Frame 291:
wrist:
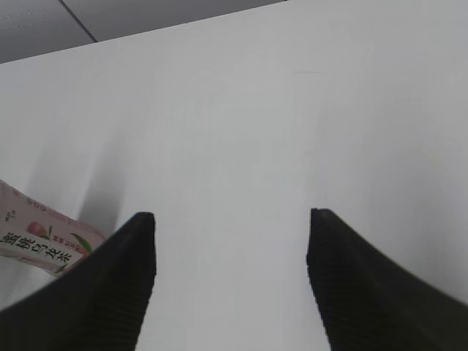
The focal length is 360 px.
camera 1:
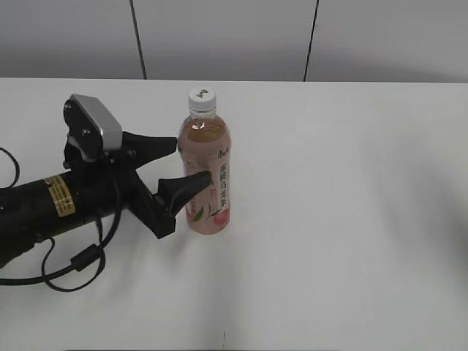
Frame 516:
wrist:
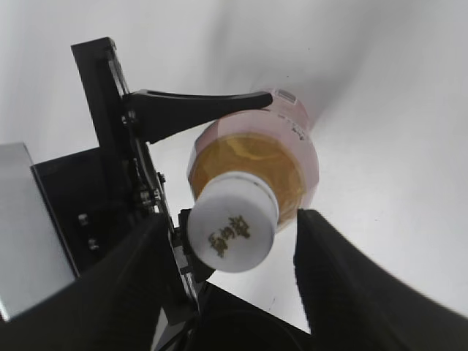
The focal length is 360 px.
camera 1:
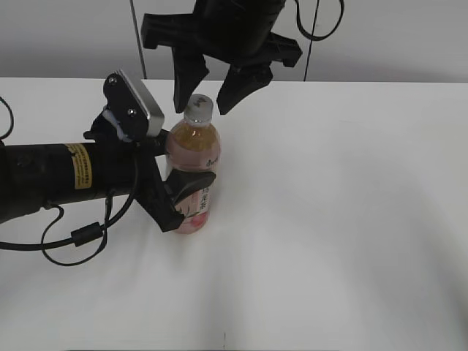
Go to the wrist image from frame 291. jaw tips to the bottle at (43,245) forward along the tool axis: 0.173 meters.
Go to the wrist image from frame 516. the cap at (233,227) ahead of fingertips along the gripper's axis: 0.008 meters.
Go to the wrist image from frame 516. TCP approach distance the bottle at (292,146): 0.061 meters.
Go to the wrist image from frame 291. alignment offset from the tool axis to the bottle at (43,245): Left 0.169 meters / down 0.131 meters.
